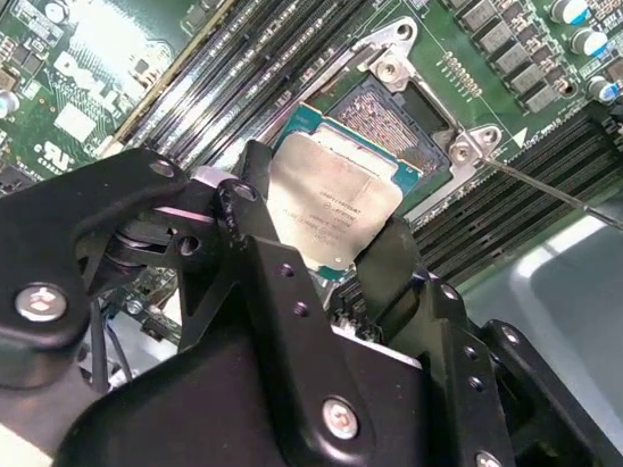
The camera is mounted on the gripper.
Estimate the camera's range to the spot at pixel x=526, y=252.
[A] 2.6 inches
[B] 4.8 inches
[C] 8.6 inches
[C]
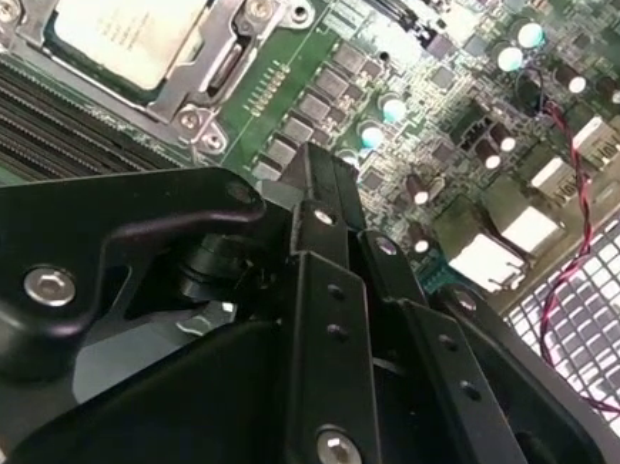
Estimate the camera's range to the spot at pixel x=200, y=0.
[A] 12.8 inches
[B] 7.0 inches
[B]
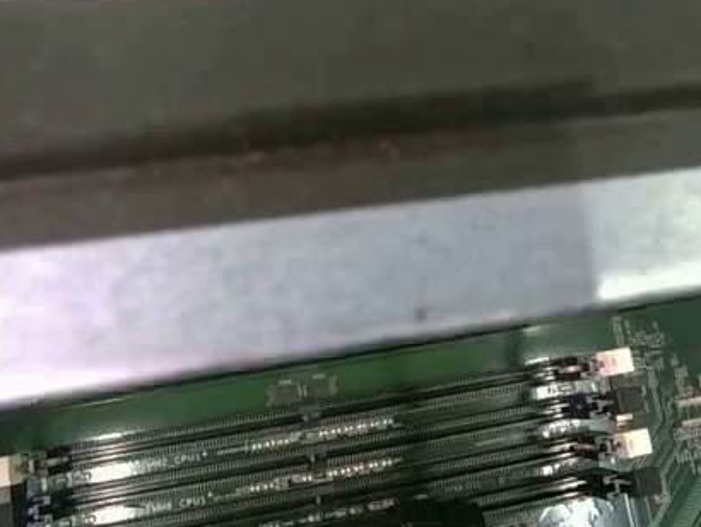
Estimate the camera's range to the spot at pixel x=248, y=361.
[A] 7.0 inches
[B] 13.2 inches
[A]
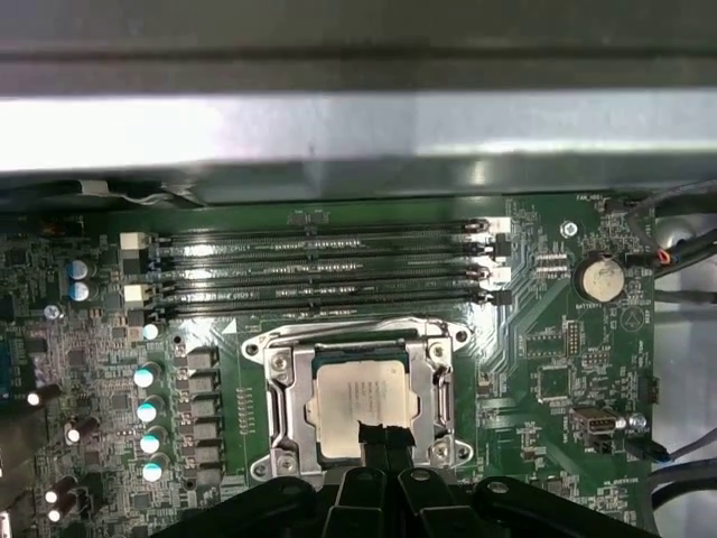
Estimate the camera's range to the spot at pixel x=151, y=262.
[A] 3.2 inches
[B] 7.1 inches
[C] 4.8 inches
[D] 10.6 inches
[B]
